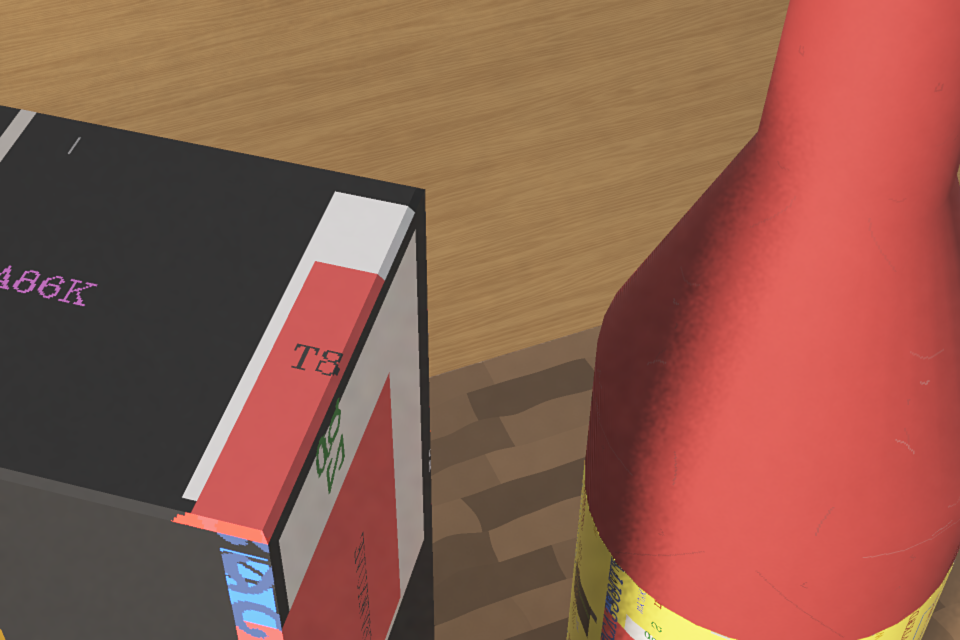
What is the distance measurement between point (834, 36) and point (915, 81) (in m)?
0.013

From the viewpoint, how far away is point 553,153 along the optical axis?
2028mm

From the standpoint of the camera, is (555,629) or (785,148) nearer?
(785,148)

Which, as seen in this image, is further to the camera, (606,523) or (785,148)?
(606,523)

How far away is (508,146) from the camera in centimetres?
203.7

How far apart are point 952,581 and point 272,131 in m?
1.670

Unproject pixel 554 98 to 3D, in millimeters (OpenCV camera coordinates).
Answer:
(102, -305, 2105)

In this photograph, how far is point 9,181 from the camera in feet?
0.573

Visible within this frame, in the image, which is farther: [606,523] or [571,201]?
[571,201]

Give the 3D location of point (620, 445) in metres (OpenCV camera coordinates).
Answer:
(0.025, 0.023, 0.275)

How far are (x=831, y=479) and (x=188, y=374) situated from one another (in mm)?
133

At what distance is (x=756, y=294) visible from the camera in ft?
0.806

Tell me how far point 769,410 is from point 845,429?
0.50 inches

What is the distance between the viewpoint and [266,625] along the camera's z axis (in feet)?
0.505

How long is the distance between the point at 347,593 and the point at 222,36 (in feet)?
6.851

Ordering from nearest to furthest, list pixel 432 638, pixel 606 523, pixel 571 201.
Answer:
1. pixel 432 638
2. pixel 606 523
3. pixel 571 201

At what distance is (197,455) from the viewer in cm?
14.8

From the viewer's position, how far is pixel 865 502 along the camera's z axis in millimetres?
255

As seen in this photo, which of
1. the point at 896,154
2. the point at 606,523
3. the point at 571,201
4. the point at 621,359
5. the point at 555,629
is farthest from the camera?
the point at 571,201

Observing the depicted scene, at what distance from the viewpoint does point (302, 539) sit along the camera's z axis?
15.4 centimetres

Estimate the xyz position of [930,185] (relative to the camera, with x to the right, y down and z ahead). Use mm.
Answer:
(68, -20, 232)

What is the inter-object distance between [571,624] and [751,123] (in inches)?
70.66

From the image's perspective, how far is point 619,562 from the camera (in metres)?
0.296
